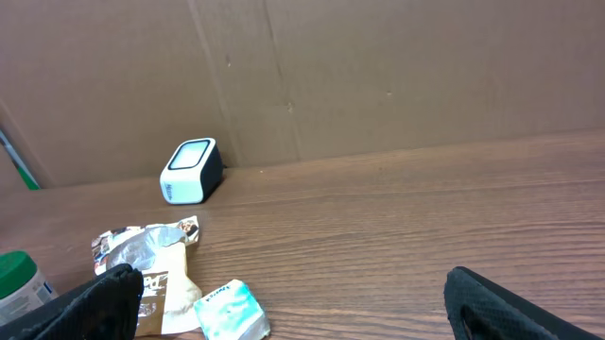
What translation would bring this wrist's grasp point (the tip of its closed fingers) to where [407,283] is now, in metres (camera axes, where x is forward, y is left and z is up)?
(0.216, -0.110, -0.083)

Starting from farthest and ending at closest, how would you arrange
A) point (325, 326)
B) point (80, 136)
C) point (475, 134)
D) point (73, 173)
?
point (73, 173) → point (80, 136) → point (475, 134) → point (325, 326)

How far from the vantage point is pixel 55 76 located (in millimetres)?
714

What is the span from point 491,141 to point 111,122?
2.710ft

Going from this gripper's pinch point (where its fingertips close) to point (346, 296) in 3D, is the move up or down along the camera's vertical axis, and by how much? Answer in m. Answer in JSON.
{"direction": "down", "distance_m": 0.096}

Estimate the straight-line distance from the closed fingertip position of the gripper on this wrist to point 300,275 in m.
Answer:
0.273

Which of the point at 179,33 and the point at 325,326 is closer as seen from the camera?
the point at 325,326

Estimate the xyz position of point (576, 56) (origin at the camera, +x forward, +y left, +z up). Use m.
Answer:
(0.471, -0.428, 0.174)

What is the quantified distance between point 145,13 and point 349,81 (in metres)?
0.420

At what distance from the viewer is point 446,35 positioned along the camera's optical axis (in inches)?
19.57

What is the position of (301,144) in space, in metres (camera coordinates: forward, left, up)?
(0.645, -0.002, 0.049)

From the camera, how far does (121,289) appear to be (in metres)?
0.079

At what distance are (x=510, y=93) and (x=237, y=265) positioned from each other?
1.702ft

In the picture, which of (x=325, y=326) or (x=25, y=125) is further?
(x=25, y=125)

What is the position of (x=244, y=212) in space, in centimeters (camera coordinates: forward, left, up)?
(50.8, 9.2, -7.4)

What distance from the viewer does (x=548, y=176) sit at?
1.376 ft

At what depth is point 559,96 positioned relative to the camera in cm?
50.0

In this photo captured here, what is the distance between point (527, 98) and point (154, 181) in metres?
0.777

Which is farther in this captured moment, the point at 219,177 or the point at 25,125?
the point at 25,125

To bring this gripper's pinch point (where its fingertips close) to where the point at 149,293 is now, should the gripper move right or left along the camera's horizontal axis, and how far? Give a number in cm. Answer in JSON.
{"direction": "left", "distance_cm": 15.6}

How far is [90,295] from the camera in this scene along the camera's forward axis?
2.78 inches

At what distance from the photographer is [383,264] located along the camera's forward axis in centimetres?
34.0

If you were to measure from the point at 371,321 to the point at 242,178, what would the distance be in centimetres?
41.8

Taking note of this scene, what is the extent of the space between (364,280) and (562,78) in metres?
0.471

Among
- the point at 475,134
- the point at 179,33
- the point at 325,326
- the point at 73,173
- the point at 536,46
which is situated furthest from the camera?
the point at 73,173

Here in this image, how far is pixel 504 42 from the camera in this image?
0.484m

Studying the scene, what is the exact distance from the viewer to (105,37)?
63.8 centimetres
